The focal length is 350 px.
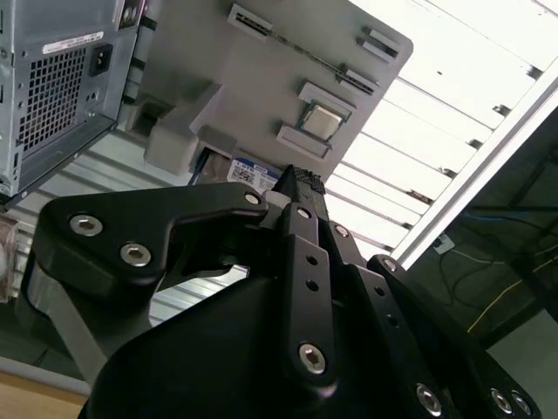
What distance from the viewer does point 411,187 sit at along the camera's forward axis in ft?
1.303

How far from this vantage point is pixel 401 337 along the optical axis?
0.080m

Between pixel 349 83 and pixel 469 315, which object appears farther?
pixel 469 315

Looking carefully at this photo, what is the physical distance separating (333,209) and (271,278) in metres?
0.334

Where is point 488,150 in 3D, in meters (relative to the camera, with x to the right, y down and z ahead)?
(0.227, -0.061, 0.368)

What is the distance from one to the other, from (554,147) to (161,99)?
1.388 meters

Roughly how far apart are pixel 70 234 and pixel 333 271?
75mm

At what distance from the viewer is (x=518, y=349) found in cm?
161.7

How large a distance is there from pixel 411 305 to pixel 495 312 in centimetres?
191.6

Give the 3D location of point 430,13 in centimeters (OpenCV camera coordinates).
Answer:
(13.6, -17.3, 30.4)

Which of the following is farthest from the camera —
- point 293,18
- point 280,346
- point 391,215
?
point 391,215

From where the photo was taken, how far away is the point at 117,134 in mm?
378

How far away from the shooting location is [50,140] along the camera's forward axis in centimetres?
27.4

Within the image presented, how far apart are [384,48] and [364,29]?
0.028 metres

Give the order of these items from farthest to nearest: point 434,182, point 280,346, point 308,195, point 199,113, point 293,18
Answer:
point 434,182 → point 293,18 → point 199,113 → point 308,195 → point 280,346

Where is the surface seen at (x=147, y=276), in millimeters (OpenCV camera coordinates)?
(-26, 14, 69)

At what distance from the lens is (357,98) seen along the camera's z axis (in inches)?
13.22

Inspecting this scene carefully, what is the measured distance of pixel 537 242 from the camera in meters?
1.411

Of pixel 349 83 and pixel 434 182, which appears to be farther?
pixel 434 182

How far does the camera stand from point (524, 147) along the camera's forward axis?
120.9 cm

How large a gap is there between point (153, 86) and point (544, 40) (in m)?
0.368

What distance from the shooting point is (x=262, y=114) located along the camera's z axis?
35.1 centimetres

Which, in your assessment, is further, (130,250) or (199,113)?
(199,113)
